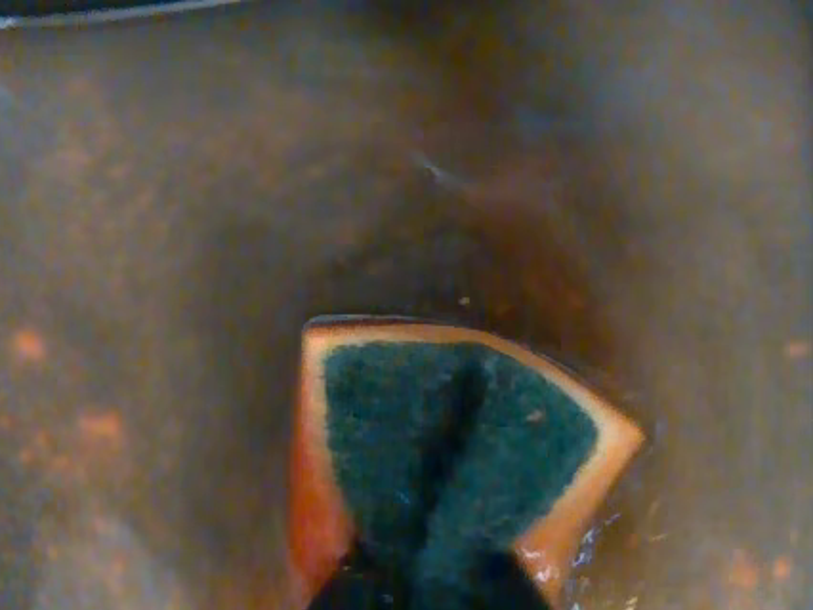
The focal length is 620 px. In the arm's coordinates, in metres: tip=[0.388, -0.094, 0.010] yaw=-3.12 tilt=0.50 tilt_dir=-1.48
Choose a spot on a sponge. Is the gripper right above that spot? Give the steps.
Sponge: at (462, 429)
Going straight down, the gripper lands at: (423, 563)
Offset right in the image ≈ 0.005 m
Offset up in the image ≈ 0.022 m
Image right, in the arm's axes = (cos(yaw), sin(yaw)) = (cos(-3.12), sin(-3.12)) = (-1.000, -0.022)
Image up, in the arm's axes = (-sin(yaw), cos(yaw)) = (0.022, -1.000)
Move = offset right × image right + offset up × image up = 0.005 × (-1.000, -0.022) + 0.022 × (0.022, -1.000) = (-0.005, -0.022) m
New position = tip + move = (0.388, -0.094) + (-0.005, -0.022) = (0.383, -0.116) m
Distance to move = √((-0.005)² + (-0.022)²) = 0.023 m
Lined up (within 0.02 m)? 0.023 ≥ 0.02, so no
